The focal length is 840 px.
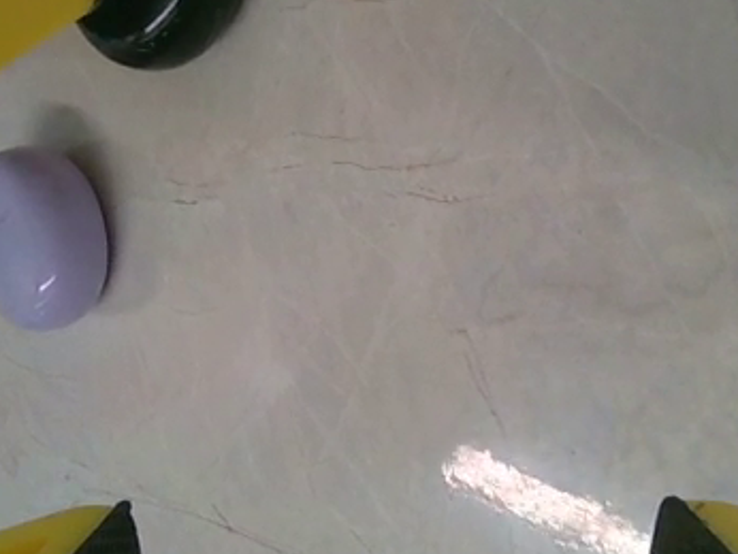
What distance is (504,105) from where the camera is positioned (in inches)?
5.44

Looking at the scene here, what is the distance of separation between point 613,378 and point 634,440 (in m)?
0.010

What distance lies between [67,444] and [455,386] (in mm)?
149

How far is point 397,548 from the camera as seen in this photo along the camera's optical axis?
0.172 metres

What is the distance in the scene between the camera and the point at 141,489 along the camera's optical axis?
9.12 inches

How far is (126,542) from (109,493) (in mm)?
164

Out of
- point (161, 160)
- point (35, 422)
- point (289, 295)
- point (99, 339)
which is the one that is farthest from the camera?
point (35, 422)

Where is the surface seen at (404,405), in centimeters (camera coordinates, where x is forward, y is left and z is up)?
(16.4, -0.7, -2.5)

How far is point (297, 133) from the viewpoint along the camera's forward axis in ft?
0.560

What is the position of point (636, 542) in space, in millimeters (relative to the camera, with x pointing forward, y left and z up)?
(137, -43, -43)

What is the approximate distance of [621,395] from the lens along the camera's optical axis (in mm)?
134

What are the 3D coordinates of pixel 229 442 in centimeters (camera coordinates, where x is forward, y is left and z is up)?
(20.3, 3.3, -3.9)

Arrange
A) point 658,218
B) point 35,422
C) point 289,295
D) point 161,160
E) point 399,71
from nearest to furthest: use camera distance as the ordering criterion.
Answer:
point 658,218 → point 399,71 → point 289,295 → point 161,160 → point 35,422

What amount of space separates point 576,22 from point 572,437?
0.068m

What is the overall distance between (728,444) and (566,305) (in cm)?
3.2

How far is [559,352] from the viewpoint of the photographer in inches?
5.50

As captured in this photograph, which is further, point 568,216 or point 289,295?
point 289,295

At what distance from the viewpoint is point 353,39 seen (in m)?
0.157

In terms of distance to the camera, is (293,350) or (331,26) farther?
(293,350)

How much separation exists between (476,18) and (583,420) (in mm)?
69

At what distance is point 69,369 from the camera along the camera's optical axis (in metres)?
0.247

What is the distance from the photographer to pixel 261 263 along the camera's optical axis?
184 mm

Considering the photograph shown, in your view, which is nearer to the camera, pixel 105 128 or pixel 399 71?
pixel 399 71
